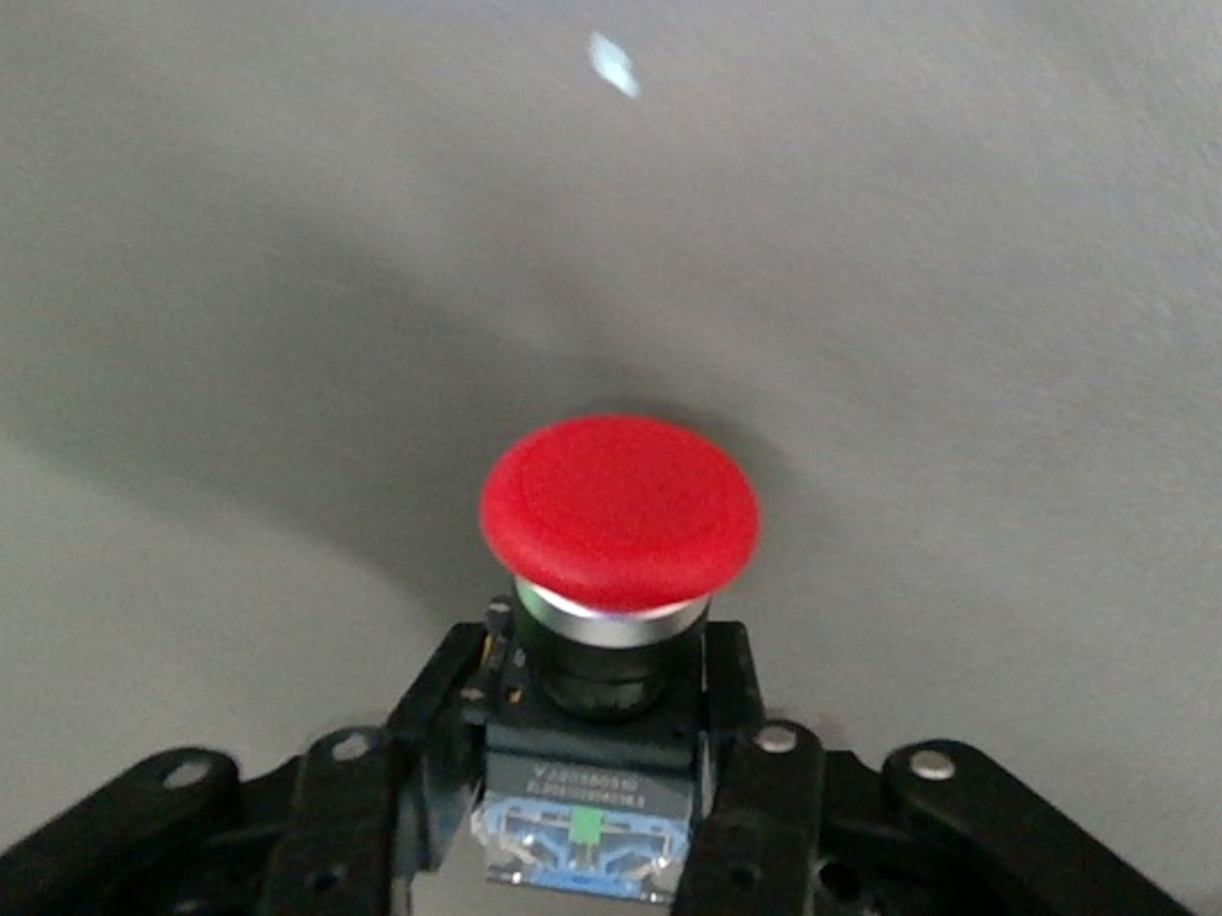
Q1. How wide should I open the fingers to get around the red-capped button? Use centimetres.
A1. 3.8

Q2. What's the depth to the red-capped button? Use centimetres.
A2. 12.2

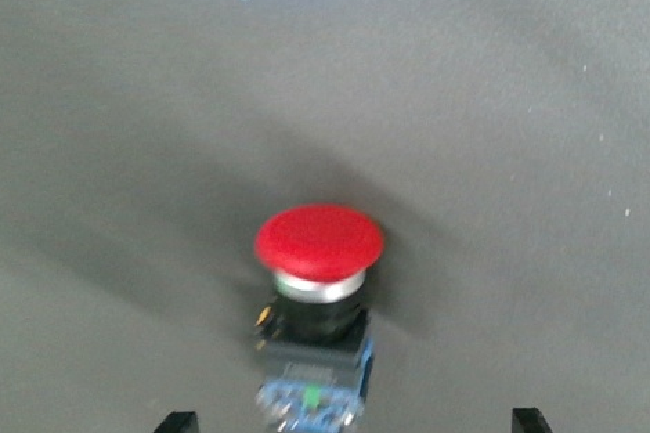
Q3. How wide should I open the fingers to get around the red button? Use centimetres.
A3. 3.9

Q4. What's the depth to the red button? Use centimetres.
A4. 16.2

